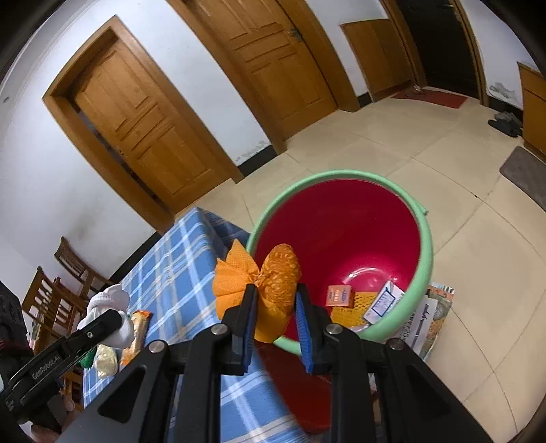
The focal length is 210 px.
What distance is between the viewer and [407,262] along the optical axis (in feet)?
1.018

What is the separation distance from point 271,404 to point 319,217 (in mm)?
285

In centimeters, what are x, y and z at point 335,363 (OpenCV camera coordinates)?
(2.2, 4.4, 6.2)

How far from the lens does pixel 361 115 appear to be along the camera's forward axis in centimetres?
155.1

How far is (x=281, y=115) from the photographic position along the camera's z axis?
5.707 feet

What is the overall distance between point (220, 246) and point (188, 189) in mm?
1745

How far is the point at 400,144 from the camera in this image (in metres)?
1.070

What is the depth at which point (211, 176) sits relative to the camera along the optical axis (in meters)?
1.903

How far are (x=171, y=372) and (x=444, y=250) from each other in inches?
33.84

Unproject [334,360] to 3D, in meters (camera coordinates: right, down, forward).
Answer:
(0.022, 0.045, 0.064)

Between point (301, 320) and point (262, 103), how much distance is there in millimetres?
1976

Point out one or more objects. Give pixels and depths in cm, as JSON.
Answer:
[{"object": "red bucket", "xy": [341, 222], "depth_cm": 35.0}, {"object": "white glove", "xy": [111, 307], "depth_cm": 15.1}, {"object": "small orange box", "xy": [340, 295], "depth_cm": 39.3}, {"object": "paper", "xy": [432, 324], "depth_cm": 29.0}]

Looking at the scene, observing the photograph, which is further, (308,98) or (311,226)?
(308,98)

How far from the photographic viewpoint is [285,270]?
0.388 ft

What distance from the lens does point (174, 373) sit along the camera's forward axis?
0.203 ft

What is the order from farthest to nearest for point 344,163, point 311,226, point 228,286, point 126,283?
point 344,163 > point 126,283 > point 311,226 > point 228,286

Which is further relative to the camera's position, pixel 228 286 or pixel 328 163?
pixel 328 163

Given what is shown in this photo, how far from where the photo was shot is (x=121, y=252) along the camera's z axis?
1.811 m
